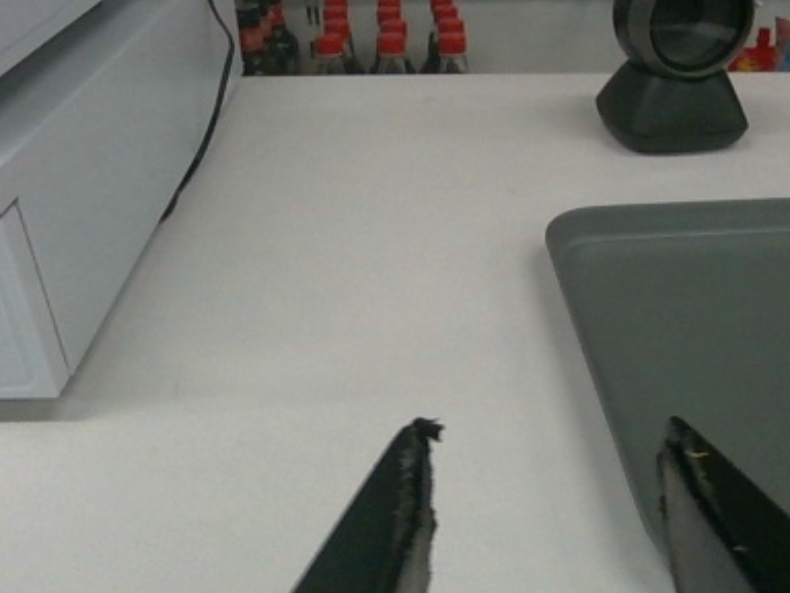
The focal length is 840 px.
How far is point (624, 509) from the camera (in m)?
0.303
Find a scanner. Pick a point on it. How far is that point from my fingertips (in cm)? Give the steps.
Where the fingertips would meet: pixel (533, 448), depth ≈ 10.0 cm
Scanner: pixel (679, 46), depth ≈ 57.2 cm
Ahead = object depth - fingertip depth = 57.2 - 10.0 = 47.2 cm
Right of the fingertips ≈ 14.1 cm
Down from the fingertips ≈ -17.0 cm
Straight-line distance = sqrt(ahead^2 + right^2 + down^2) = sqrt(47.2^2 + 14.1^2 + (-17.0)^2) = 52.1 cm
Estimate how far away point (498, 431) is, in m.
0.340
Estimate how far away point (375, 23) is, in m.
1.178
